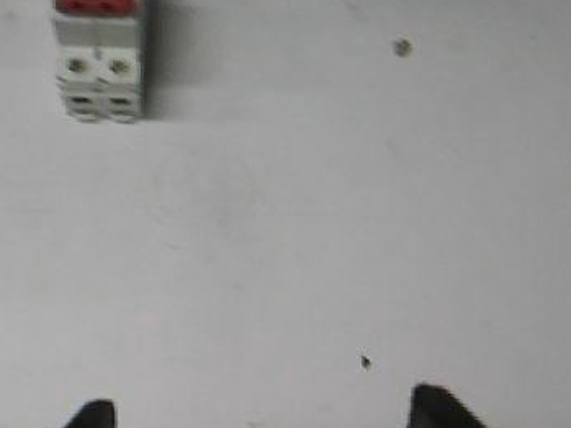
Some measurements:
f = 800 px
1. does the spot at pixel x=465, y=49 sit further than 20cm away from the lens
Yes
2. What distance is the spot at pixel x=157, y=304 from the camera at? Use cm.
36.3cm
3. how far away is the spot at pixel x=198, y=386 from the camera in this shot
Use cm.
35.4cm
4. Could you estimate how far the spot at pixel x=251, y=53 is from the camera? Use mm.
409mm
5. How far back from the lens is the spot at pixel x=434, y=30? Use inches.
16.8in
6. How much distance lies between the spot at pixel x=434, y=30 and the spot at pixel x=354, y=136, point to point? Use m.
0.076m
